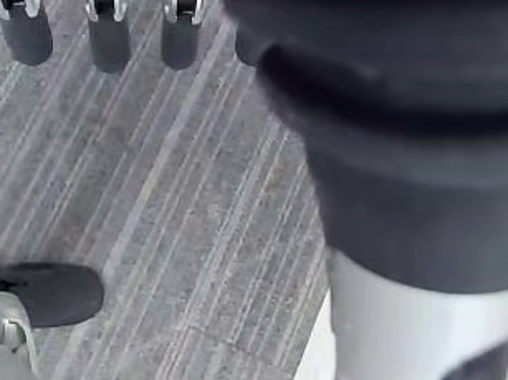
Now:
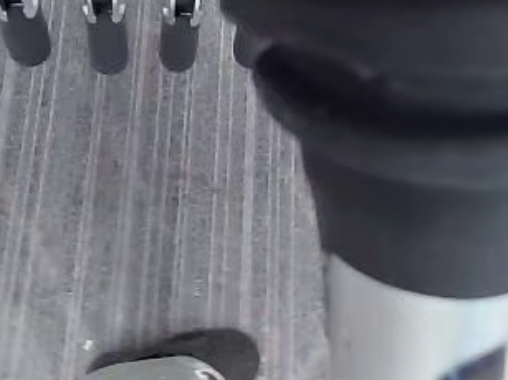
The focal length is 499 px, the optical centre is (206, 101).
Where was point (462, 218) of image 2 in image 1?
on the gripper
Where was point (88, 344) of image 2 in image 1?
out of view
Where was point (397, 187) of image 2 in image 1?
on the gripper
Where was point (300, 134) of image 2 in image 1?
on the gripper
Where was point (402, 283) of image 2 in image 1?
on the gripper
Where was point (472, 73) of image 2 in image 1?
on the gripper
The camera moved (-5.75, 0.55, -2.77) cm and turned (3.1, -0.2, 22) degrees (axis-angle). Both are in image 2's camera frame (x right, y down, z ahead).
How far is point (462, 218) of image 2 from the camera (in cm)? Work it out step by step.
Same point in image 1: it moves with the camera, so can't triangulate
Estimated depth ~ 5.7 cm
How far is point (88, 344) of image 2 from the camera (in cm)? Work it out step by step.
Same point in image 1: out of view, so can't triangulate
Estimated depth ~ 47.4 cm
